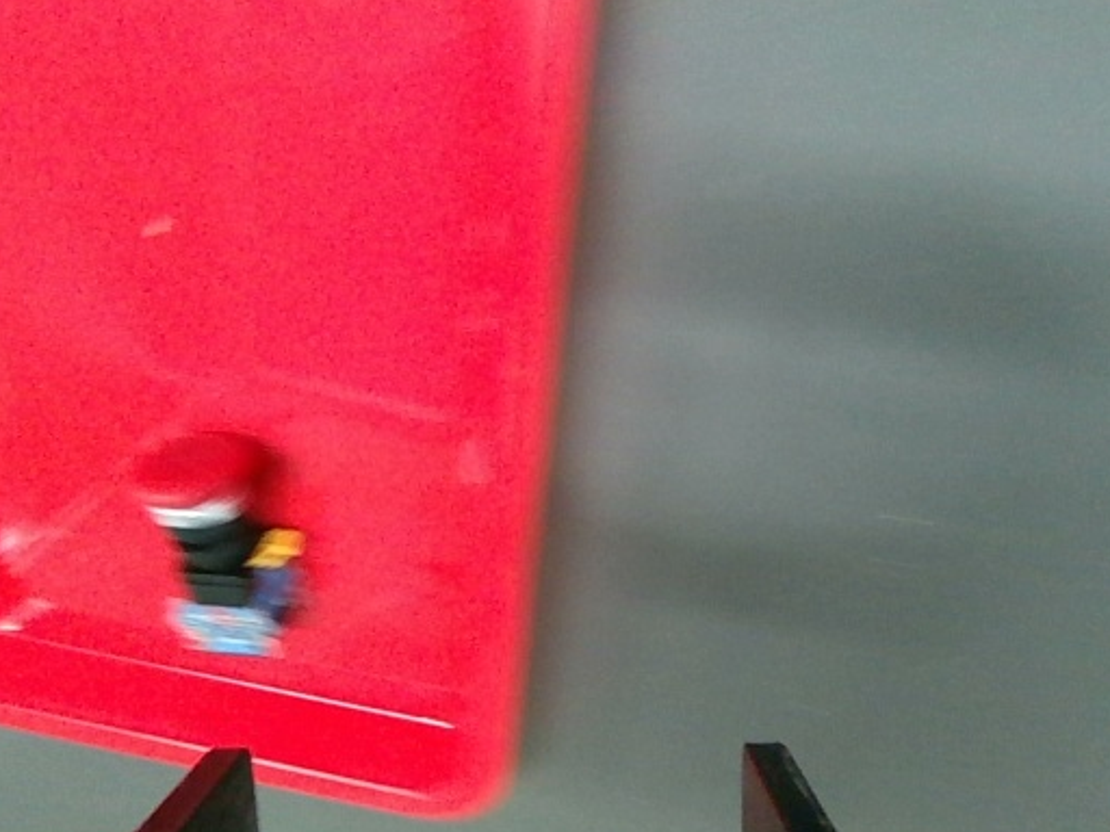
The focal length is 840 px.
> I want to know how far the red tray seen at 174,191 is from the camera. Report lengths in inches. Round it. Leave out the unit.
10
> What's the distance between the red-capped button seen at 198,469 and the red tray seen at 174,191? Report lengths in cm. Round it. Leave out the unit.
9
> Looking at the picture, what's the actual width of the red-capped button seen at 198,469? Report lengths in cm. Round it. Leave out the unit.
4
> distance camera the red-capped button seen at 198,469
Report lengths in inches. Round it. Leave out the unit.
11
